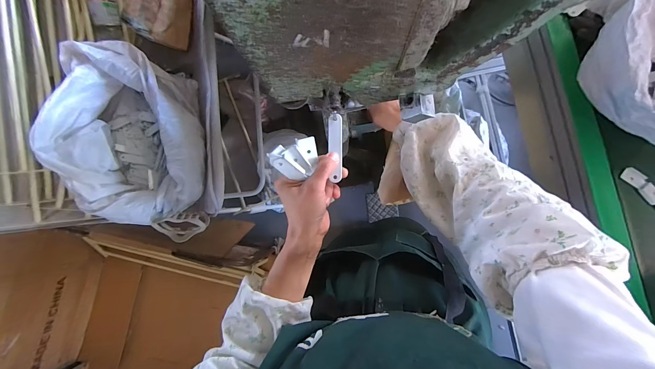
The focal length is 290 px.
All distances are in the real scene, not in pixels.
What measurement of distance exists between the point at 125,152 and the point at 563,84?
97.9cm

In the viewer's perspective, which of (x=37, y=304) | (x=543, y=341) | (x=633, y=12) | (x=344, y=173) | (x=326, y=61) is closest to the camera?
(x=326, y=61)

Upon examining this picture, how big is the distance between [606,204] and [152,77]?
0.917 metres

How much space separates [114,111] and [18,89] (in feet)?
0.718

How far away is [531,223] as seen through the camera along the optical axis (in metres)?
0.279

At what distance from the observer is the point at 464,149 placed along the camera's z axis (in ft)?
1.230

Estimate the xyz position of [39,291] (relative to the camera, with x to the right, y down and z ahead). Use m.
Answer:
(-1.043, 0.385, 1.044)

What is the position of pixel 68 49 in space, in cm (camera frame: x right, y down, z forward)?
(-52.8, -27.5, 58.8)

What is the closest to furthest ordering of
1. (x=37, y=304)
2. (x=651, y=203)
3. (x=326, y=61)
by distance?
(x=326, y=61) → (x=651, y=203) → (x=37, y=304)

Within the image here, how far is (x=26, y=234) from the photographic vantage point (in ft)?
3.199

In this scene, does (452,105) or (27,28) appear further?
(452,105)

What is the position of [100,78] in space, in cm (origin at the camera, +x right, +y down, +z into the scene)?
(-47.7, -22.3, 60.7)

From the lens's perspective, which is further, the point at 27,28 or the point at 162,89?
the point at 27,28

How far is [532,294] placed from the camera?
24.3 centimetres

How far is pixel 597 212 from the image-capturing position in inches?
21.27

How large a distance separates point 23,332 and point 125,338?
13.99 inches

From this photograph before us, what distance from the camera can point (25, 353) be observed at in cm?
105.1

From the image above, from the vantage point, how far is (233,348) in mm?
334

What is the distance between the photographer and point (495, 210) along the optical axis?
1.053 feet

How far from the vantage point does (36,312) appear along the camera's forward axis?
1050 mm

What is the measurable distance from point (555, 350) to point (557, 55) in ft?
1.956

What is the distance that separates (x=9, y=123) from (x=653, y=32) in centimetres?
129.8

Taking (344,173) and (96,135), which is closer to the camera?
(344,173)
